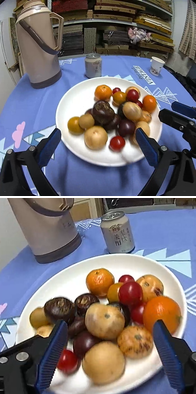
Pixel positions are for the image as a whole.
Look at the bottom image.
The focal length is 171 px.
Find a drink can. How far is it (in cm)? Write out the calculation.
Pixel: (118, 232)
Edge pixels: (103, 236), (131, 229)
Apparent span = √((131 - 103)² + (236 - 229)²) = 29 px
Physical span ≈ 6.3 cm
Depth = focal length · physical span / apparent span = 171 · 6.3 / 29 = 37.1 cm
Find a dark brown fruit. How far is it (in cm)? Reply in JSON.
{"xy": [60, 310], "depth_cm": 21.0}
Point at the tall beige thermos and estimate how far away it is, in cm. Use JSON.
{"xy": [40, 209], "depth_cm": 35.1}
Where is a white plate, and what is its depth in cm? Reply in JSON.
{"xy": [54, 289], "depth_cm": 31.5}
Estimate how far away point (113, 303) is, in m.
0.22
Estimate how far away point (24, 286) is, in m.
0.40
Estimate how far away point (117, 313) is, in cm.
18.8
